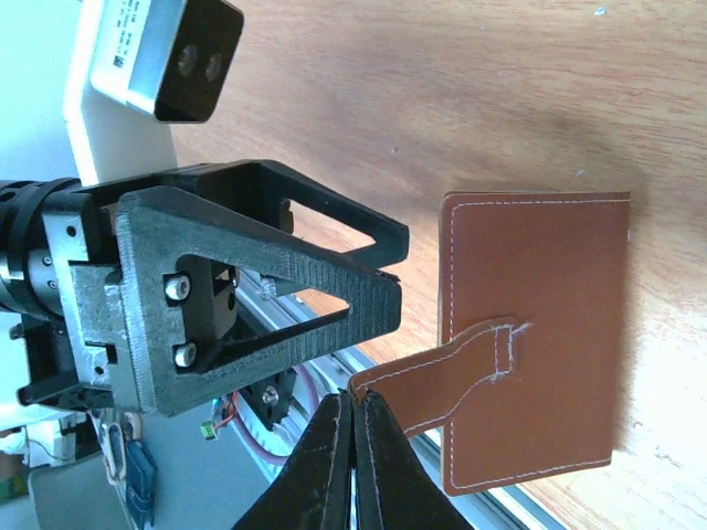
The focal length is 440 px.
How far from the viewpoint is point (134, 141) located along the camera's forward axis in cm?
15.3

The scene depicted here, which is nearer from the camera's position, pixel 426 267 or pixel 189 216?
pixel 189 216

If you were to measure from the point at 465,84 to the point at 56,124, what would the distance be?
0.504 m

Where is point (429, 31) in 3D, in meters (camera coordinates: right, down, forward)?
(0.041, -0.121, 0.225)

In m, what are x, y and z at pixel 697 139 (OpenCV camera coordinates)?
(0.118, -0.042, 0.146)

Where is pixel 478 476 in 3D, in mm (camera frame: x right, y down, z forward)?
(45, 76, 152)

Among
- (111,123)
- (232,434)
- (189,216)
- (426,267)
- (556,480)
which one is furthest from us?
(232,434)

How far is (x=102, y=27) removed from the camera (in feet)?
0.423

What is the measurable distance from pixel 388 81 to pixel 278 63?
121 millimetres

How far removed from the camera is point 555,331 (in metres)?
0.149

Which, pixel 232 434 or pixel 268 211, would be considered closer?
pixel 268 211

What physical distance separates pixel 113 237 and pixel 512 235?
12.5 cm

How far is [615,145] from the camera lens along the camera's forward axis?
0.540 ft

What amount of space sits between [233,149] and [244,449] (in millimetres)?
276

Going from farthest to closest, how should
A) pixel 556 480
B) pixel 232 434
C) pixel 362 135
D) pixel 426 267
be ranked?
1. pixel 232 434
2. pixel 362 135
3. pixel 426 267
4. pixel 556 480

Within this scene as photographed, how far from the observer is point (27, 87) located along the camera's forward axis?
0.478 meters

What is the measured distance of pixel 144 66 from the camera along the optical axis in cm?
12.9

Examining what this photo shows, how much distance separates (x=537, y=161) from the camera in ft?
0.615

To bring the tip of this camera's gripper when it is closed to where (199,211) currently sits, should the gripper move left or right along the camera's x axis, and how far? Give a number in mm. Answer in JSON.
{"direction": "left", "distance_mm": 41}

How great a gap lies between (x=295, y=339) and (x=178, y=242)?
4.2 centimetres

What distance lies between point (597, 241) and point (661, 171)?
3.6 cm

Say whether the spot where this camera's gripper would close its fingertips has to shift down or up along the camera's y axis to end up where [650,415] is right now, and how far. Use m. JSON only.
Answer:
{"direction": "down", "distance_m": 0.024}

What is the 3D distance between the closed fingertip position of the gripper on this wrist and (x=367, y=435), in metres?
0.023

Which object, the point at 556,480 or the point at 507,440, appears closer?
the point at 507,440

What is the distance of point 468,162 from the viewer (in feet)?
0.698

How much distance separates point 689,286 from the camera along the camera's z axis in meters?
0.150

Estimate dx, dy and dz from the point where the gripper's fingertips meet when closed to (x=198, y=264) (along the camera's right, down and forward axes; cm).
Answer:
(-4.5, -3.3, 3.1)
